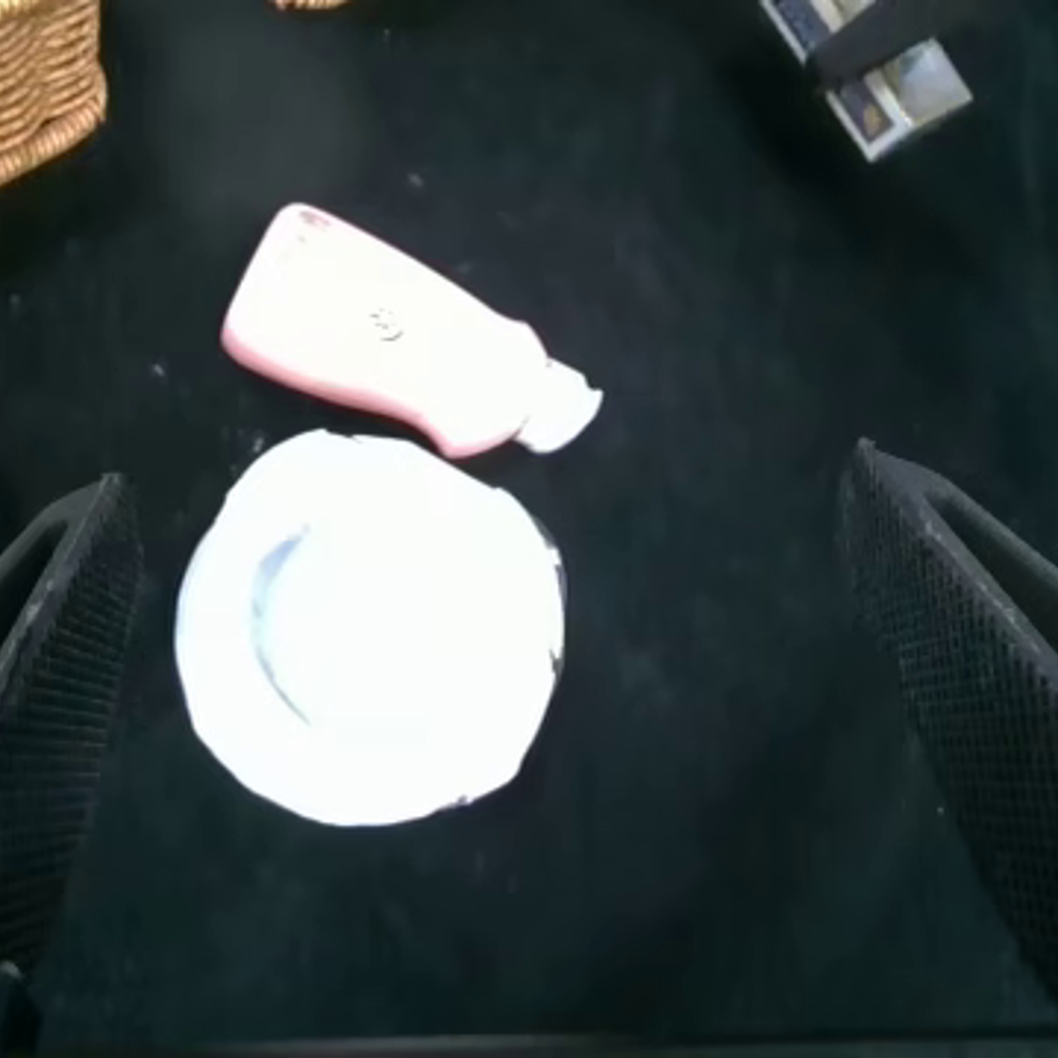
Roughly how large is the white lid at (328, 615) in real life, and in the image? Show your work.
Actual size ≈ 9.8 cm
Edges: (196, 549), (540, 722)
Size in pixels = √((540 - 196)² + (722 - 549)²) = 385 px
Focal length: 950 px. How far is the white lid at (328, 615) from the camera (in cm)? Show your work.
Distance from the camera = focal length × actual size / size in pixels = 950 × 9.8 / 385 = 24.2 cm
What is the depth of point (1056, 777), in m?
0.081
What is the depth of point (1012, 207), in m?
0.438
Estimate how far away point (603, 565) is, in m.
0.304
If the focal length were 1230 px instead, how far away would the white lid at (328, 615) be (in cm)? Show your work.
Distance from the camera = focal length × actual size / size in pixels = 1230 × 9.8 / 385 = 31.3 cm
